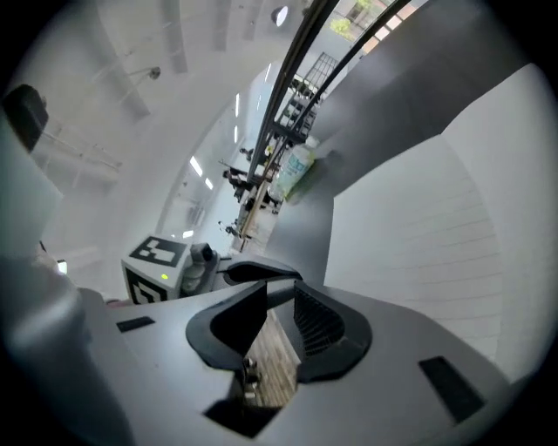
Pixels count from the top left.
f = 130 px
So how far away from us is pixel [223, 209] in this picture?
Roughly 581.2 centimeters.
Need depth of pixel [241, 174] from the camera.
Roughly 253.5 centimeters.
Tell me the distance between pixel [339, 227] and pixel [223, 209].
Roughly 625.4 centimeters.
Which is at a greater distance from the camera, pixel [290, 163] or pixel [339, 227]?
Pixel [290, 163].
How far from the camera would you say pixel [273, 112] is?
Roughly 72.2 centimeters.
